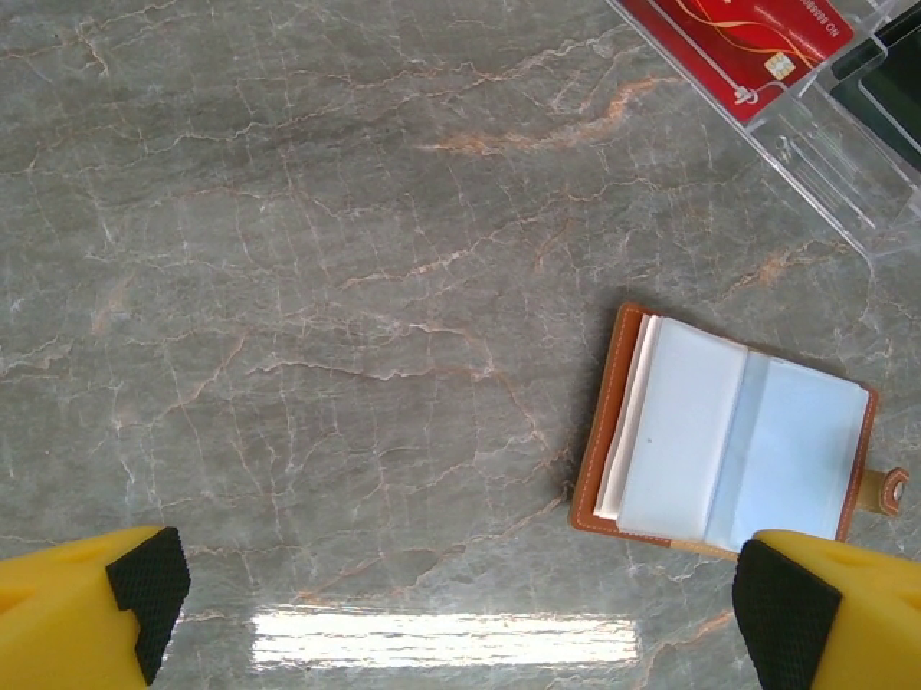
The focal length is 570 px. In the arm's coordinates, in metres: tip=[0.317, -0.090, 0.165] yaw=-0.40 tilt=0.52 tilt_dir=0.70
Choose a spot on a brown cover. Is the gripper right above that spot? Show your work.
Brown cover: pixel (631, 315)
Going straight down, the gripper lands at: (374, 432)
Gap right in the picture ~ 0.115 m
Gap up in the picture ~ 0.050 m
Picture right, in the arm's axes = (cos(yaw), sin(yaw)) = (cos(-0.40), sin(-0.40)) = (0.921, -0.389)
Picture up, in the arm's axes = (-sin(yaw), cos(yaw)) = (0.389, 0.921)
Move = gap right * picture right + gap up * picture up = 0.115 * (0.921, -0.389) + 0.050 * (0.389, 0.921) = (0.125, 0.001) m
Goal = tip + move = (0.317, -0.090) + (0.125, 0.001) = (0.442, -0.089) m
Length of the move = sqrt(0.125**2 + 0.001**2) = 0.125 m
Lined up (within 0.02 m)? 0.125 >= 0.02, so no
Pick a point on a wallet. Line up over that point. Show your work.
Wallet: pixel (724, 442)
Going straight down, the gripper lands at: (374, 432)
Gap right in the picture ~ 0.163 m
Gap up in the picture ~ -0.009 m
Picture right, in the arm's axes = (cos(yaw), sin(yaw)) = (cos(-0.40), sin(-0.40)) = (0.921, -0.389)
Picture up, in the arm's axes = (-sin(yaw), cos(yaw)) = (0.389, 0.921)
Move = gap right * picture right + gap up * picture up = 0.163 * (0.921, -0.389) + (-0.009) * (0.389, 0.921) = (0.147, -0.072) m
Goal = tip + move = (0.317, -0.090) + (0.147, -0.072) = (0.464, -0.162) m
Length of the move = sqrt(0.147**2 + (-0.072)**2) = 0.164 m
Already lined up (within 0.02 m)? 0.164 >= 0.02, so no
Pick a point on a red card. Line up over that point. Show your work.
Red card: pixel (746, 49)
Going straight down, the gripper lands at: (374, 432)
Gap right in the picture ~ 0.166 m
Gap up in the picture ~ 0.169 m
Picture right, in the arm's axes = (cos(yaw), sin(yaw)) = (cos(-0.40), sin(-0.40)) = (0.921, -0.389)
Picture up, in the arm's axes = (-sin(yaw), cos(yaw)) = (0.389, 0.921)
Move = gap right * picture right + gap up * picture up = 0.166 * (0.921, -0.389) + 0.169 * (0.389, 0.921) = (0.219, 0.091) m
Goal = tip + move = (0.317, -0.090) + (0.219, 0.091) = (0.536, 0.001) m
Length of the move = sqrt(0.219**2 + 0.091**2) = 0.237 m
Already lined up (within 0.02 m)? 0.237 >= 0.02, so no
